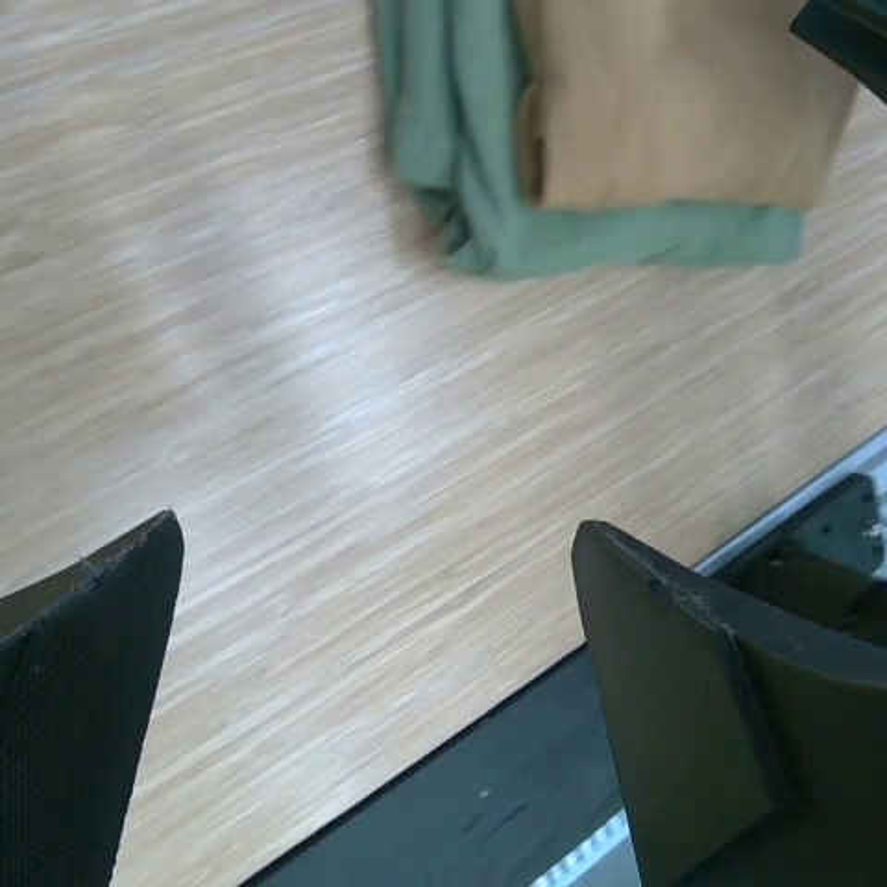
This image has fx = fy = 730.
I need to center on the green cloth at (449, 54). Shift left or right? Right, I think.
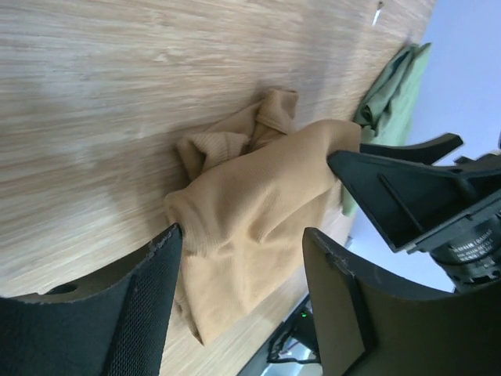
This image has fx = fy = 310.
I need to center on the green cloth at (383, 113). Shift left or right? Right, I think.
